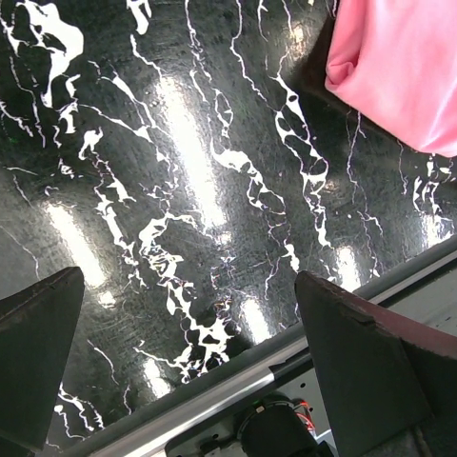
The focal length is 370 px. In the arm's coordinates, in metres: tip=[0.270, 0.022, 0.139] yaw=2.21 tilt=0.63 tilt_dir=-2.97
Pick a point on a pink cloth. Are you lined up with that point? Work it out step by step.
Pink cloth: pixel (412, 62)
Where the gripper would land if lowered vertically: (135, 205)
Gap right in the image ≈ 0.214 m
Gap up in the image ≈ 0.103 m
Image right, in the arm's axes = (cos(yaw), sin(yaw)) = (cos(2.21), sin(2.21)) = (-0.597, 0.803)
Image up, in the arm's axes = (-sin(yaw), cos(yaw)) = (-0.803, -0.597)
Move = gap right · image right + gap up · image up = 0.214 · (-0.597, 0.803) + 0.103 · (-0.803, -0.597) = (-0.210, 0.110) m
Target = tip + move = (0.270, 0.022) + (-0.210, 0.110) = (0.060, 0.132) m
Distance to move = √((-0.210)² + 0.110²) = 0.237 m
Lined up (within 0.02 m)? 0.237 ≥ 0.02, so no
